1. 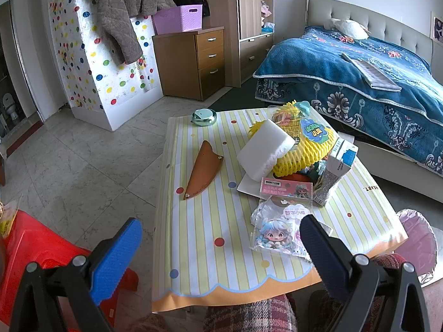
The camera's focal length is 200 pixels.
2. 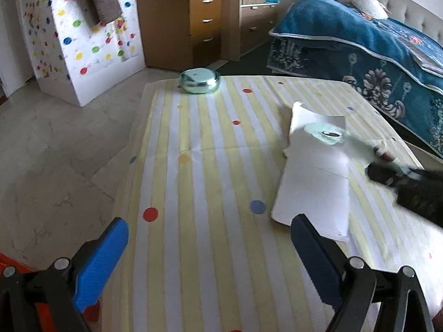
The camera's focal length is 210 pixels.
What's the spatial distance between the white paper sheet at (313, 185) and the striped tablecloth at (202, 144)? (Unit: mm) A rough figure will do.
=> 133
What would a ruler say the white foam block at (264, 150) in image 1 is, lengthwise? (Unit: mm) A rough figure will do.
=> 101
